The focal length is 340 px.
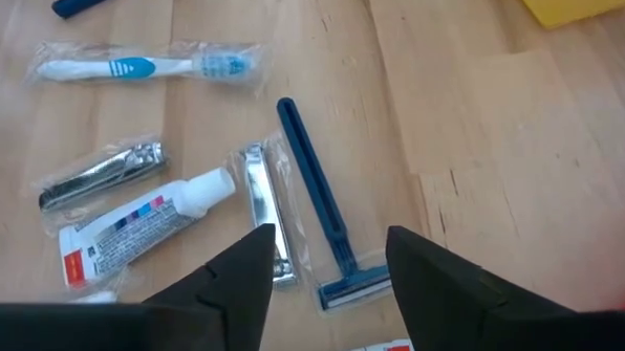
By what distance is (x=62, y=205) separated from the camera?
19.1cm

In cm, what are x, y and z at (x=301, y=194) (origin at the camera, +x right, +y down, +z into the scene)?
(-0.6, 1.0, 18.1)

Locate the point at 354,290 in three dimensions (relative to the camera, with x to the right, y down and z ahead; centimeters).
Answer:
(1.9, 5.2, 15.4)

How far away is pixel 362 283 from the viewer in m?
0.155

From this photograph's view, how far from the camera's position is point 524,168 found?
17.2 cm

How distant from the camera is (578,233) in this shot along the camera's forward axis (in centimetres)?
15.8

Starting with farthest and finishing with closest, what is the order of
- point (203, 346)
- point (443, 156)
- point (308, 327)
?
point (443, 156)
point (308, 327)
point (203, 346)

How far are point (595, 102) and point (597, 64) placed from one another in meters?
0.025

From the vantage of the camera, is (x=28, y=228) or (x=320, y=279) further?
(x=28, y=228)

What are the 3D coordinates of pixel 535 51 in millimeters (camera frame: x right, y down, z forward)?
(127, -71, 196)

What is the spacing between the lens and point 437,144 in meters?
0.183

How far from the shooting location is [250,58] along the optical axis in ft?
0.667

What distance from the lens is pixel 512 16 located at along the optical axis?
20.8cm

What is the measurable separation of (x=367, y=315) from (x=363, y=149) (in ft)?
0.277

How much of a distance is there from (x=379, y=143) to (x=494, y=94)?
70 mm

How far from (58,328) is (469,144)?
185 millimetres

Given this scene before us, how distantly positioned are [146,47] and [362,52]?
0.149m

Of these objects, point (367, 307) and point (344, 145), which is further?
point (344, 145)

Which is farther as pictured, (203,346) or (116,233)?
(116,233)

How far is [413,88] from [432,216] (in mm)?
75

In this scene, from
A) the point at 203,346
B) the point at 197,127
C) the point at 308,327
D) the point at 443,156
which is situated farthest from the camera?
the point at 197,127

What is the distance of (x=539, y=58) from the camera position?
0.195 m

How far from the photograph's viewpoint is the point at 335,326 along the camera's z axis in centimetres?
15.5
